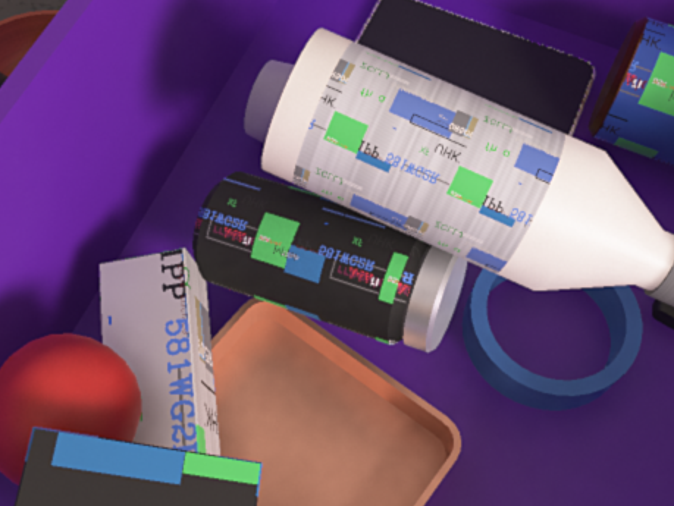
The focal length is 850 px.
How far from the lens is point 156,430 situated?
374 millimetres

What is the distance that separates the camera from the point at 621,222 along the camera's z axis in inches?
13.92

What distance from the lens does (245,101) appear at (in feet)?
1.808

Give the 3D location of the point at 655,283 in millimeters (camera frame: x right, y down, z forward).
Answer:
(136, 14, 369)

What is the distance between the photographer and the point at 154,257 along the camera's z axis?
0.410 meters

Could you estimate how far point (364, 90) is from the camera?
0.351m

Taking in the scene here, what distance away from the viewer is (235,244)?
16.15 inches

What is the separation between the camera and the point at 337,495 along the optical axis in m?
0.429

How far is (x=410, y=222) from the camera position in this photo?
14.36 inches

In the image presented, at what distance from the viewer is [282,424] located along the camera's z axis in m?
0.445

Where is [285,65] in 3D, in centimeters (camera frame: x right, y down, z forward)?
(-3.0, -10.8, 49.9)

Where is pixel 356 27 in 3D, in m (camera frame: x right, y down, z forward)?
(0.012, -0.152, 0.587)

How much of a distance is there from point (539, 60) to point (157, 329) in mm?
323
